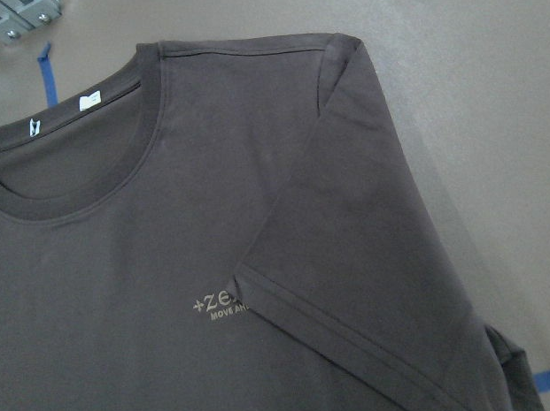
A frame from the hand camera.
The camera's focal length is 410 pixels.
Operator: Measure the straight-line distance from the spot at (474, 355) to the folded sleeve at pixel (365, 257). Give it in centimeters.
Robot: Looks like 7.9 centimeters.
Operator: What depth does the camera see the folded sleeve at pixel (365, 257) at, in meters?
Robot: 0.254 meters.
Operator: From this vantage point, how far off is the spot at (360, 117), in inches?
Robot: I'd say 10.7 inches.
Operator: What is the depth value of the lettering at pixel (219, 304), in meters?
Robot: I'd say 0.272 meters.
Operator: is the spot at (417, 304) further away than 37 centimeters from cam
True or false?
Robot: False.
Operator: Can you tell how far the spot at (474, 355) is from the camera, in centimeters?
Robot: About 22.5 centimeters from the camera.
